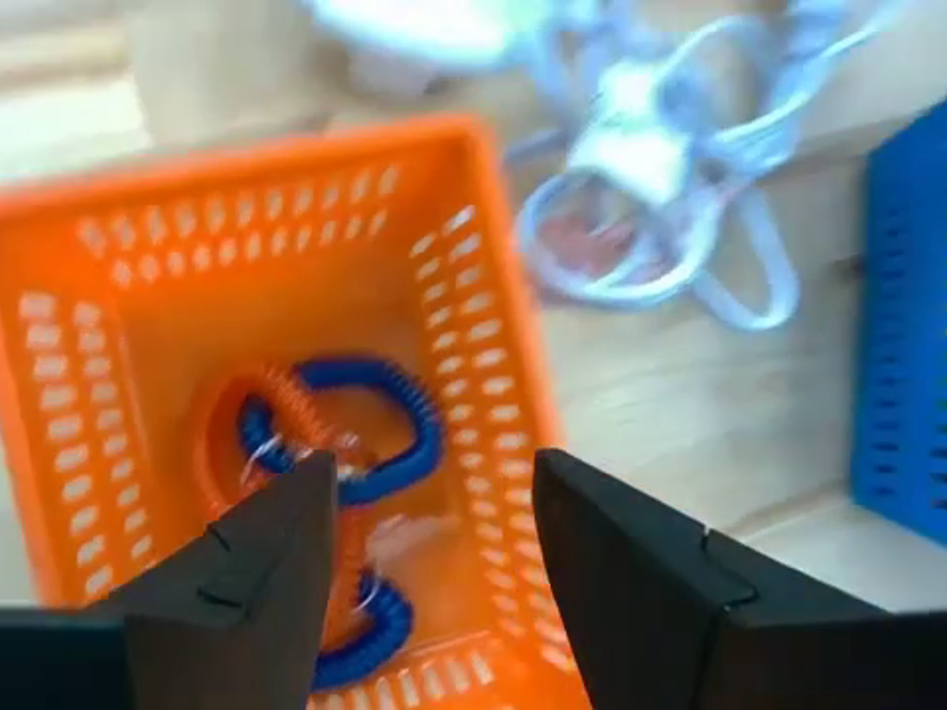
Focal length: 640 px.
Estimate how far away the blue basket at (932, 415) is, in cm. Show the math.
Real span ≈ 12.8 cm
Edges: (930, 113), (930, 537)
Apparent span = 537 − 113 = 424 px
Distance from the camera = focal length × real span / apparent span = 640 × 12.8 / 424 = 19.3 cm
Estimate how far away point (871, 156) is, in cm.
21.7
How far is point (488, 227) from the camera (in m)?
0.144
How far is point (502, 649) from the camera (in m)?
0.188
